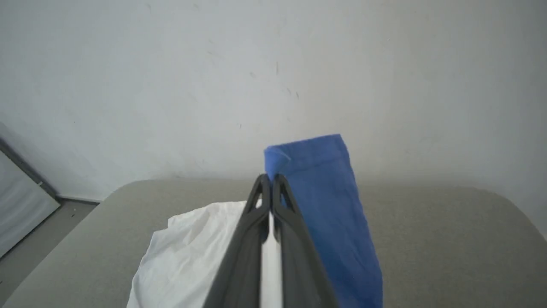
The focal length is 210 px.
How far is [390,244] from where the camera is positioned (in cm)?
35.0

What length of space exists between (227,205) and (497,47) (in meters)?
0.594

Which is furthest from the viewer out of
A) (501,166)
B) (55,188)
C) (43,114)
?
(55,188)

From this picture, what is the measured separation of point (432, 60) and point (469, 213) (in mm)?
286

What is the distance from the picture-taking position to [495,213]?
1.192 feet

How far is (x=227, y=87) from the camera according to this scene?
0.525 m

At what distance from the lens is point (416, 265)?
31.5 cm

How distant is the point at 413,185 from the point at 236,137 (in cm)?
49.9

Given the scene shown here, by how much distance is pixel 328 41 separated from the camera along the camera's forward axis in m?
0.397

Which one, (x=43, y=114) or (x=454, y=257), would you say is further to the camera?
(x=43, y=114)

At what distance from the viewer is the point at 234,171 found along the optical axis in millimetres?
728

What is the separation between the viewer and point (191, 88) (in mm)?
558

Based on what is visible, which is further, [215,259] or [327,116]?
[327,116]

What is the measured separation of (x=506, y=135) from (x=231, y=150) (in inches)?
25.88

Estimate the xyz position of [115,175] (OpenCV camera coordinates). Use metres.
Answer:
(-0.762, 0.107, 1.014)

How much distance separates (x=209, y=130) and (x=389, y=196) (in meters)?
0.506

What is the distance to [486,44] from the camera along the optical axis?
330 mm

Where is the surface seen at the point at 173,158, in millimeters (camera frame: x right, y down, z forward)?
(-369, 18, 787)

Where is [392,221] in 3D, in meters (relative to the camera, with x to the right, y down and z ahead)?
(0.222, 0.125, 0.387)

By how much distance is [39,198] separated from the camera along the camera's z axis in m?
1.299

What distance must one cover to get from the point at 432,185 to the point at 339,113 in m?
0.313

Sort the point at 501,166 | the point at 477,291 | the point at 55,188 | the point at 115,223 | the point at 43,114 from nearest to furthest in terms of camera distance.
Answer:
the point at 477,291 → the point at 501,166 → the point at 115,223 → the point at 43,114 → the point at 55,188

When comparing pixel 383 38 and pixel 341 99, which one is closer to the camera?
pixel 383 38
